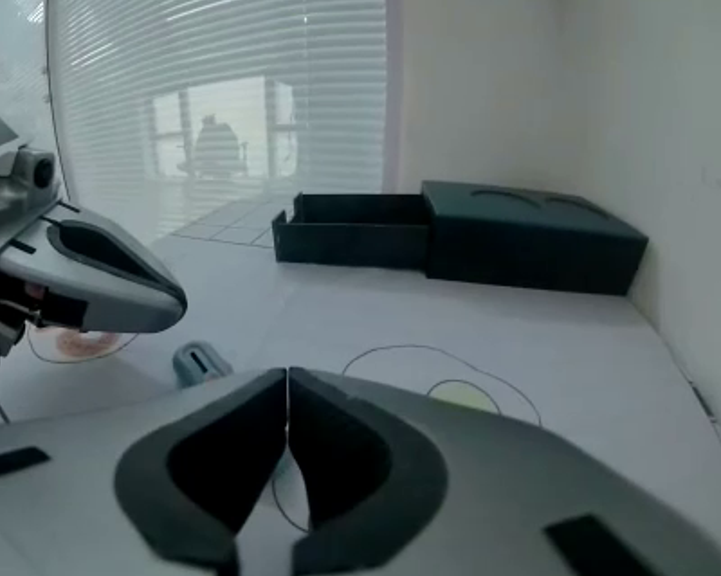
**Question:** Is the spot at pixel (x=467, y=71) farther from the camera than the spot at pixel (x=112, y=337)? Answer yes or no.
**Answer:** yes

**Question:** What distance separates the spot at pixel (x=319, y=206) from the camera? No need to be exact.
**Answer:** 14 inches

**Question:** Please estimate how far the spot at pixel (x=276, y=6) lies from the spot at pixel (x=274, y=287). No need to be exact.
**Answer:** 21 inches

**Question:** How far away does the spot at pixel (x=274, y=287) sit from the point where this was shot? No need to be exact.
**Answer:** 10 inches

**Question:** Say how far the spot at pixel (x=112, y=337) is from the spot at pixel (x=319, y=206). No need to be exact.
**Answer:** 12 inches

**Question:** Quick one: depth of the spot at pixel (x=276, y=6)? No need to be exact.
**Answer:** 13 inches

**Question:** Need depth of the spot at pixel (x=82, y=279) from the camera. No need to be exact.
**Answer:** 3 inches

